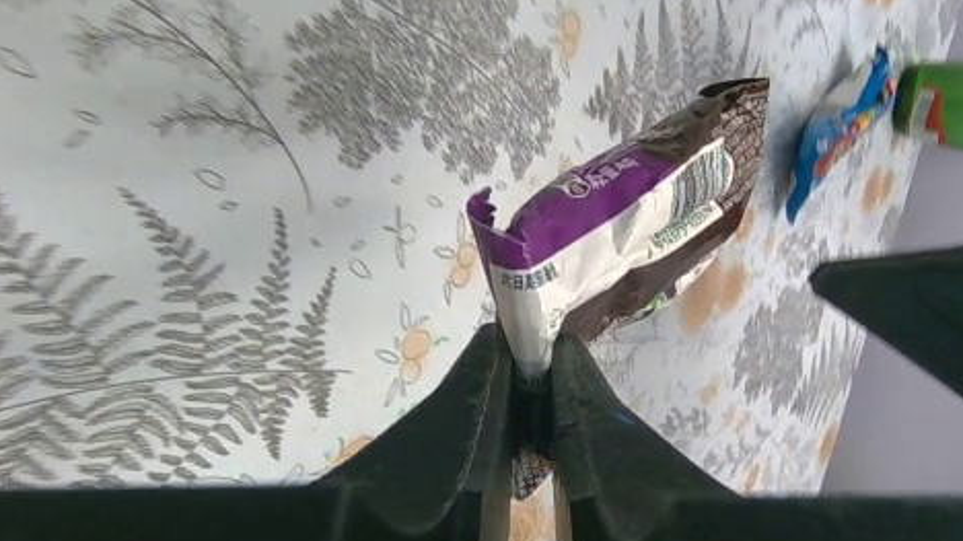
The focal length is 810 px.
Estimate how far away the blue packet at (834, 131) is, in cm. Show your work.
Real span: about 3.1 cm
Endpoints: (813, 113), (850, 146)
Span in pixels = sqrt((850 - 813)^2 + (146 - 113)^2) = 50 px
Depth = focal length * real span / span in pixels = 810 * 3.1 / 50 = 50.2 cm
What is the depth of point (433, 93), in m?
0.260
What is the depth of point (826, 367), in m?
0.669
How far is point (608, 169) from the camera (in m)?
0.150
